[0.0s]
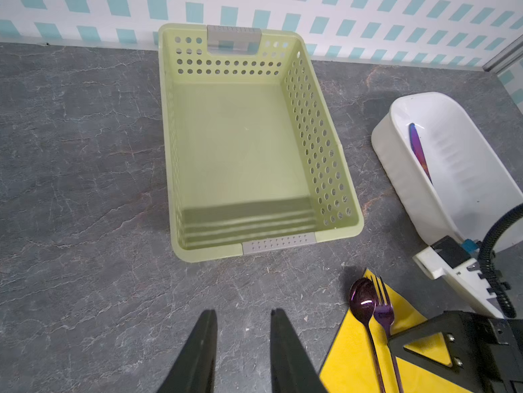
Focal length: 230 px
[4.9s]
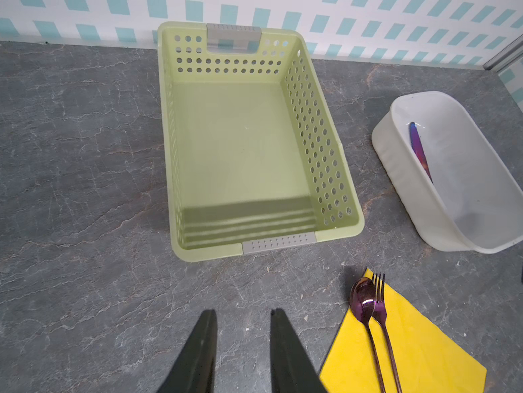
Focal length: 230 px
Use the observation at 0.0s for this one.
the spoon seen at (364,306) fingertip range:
26.6 centimetres.
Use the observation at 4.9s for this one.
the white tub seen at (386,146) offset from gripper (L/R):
23.7 centimetres right.
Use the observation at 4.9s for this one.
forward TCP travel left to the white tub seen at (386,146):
29.4 centimetres.
